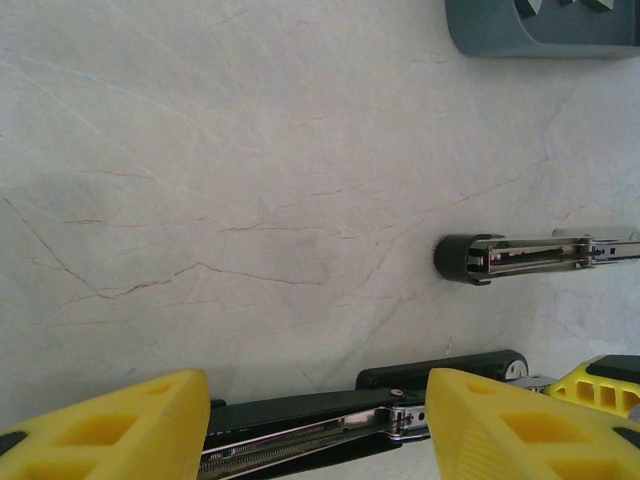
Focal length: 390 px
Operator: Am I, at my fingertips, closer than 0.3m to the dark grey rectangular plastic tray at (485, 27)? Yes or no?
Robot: yes
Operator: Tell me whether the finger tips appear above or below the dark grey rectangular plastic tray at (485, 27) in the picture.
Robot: below
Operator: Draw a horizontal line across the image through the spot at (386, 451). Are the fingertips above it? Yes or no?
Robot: yes
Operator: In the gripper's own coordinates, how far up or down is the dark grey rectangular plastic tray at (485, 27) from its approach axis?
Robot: 0.084m up
